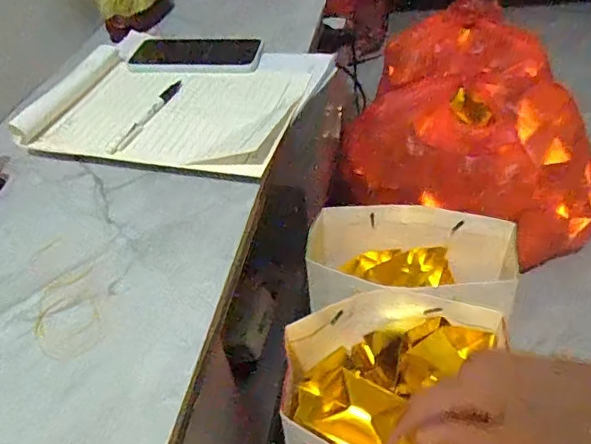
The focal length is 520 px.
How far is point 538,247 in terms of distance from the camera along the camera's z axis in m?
1.02

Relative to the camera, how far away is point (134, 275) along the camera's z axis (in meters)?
0.42

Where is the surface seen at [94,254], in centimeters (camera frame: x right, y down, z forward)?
(-17.0, 2.7, 43.9)

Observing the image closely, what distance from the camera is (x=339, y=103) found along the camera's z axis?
3.412 ft

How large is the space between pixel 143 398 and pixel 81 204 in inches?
8.73

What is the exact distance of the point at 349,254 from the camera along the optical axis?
0.79 m

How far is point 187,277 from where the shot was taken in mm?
417

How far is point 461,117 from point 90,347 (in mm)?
754

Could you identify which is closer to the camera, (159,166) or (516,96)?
(159,166)

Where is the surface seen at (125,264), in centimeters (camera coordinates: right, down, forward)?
(-14.1, 3.5, 42.8)

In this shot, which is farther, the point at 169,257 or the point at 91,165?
the point at 91,165

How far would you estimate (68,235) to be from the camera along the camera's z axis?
1.510 feet

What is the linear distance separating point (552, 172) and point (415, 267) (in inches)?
15.06

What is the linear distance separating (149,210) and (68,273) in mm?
92

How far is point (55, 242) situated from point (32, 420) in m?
0.17

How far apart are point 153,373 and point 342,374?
0.24 meters

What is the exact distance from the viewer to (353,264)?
2.630 feet

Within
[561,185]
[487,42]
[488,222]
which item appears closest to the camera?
[488,222]

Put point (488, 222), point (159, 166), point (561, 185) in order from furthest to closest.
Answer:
1. point (561, 185)
2. point (488, 222)
3. point (159, 166)

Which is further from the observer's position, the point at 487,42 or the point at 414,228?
the point at 487,42

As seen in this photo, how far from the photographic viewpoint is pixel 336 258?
80.4cm

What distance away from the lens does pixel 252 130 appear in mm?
523

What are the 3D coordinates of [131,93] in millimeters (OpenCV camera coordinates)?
(-195, -152, 613)
